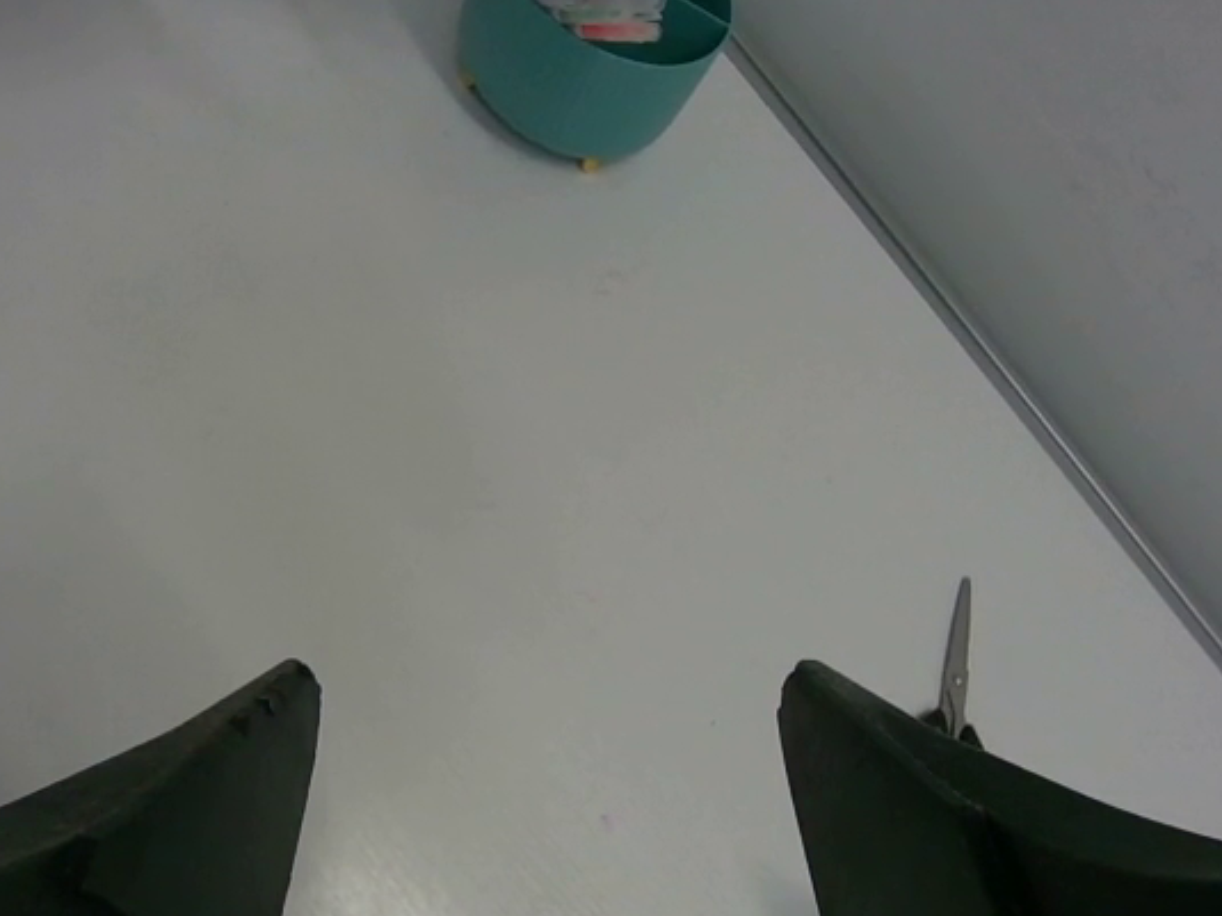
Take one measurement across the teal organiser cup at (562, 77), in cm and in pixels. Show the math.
Real span ≈ 13.9 cm
Opposite edges: (462, 77), (700, 77)
Span in pixels = 700 - 462 = 238 px
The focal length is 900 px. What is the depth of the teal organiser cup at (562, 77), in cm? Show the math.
Distance from the camera = focal length × real span / span in pixels = 900 × 13.9 / 238 = 52.6 cm
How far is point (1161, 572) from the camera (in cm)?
67.2
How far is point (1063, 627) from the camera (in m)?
0.584
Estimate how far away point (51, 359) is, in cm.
40.3
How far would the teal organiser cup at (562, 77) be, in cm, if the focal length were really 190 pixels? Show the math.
Distance from the camera = focal length × real span / span in pixels = 190 × 13.9 / 238 = 11.1 cm
